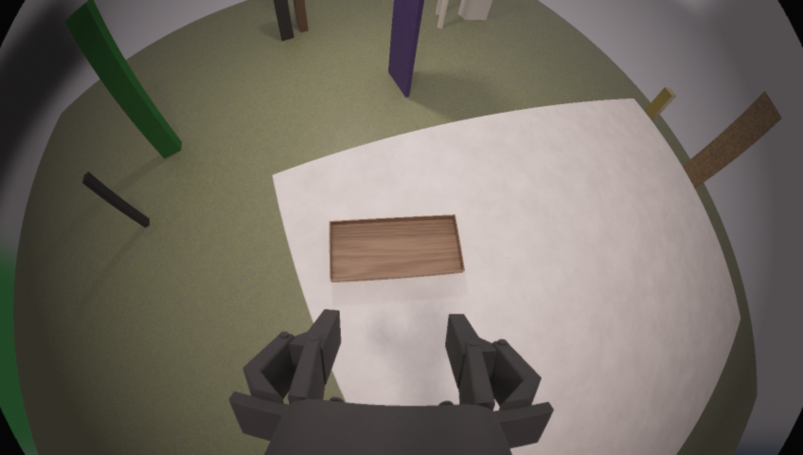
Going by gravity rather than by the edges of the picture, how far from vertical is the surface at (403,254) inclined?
about 90°
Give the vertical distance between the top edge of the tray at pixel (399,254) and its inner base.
about 14 mm
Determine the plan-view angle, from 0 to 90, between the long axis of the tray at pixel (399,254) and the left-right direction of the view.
about 6°
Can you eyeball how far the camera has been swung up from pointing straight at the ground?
about 23°
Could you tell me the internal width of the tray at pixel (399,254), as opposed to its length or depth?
about 95 mm
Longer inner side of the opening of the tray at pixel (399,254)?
about 207 mm
